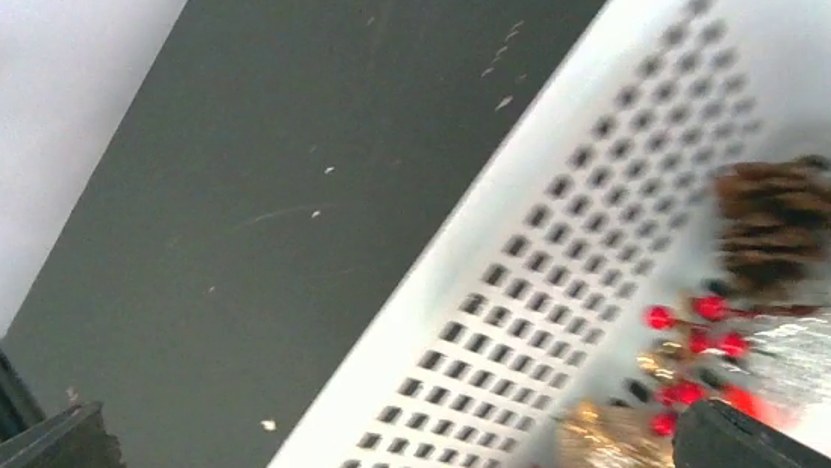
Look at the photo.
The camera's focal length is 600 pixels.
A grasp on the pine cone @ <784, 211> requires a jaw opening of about 0.041 m.
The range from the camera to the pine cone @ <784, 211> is 0.190 m.
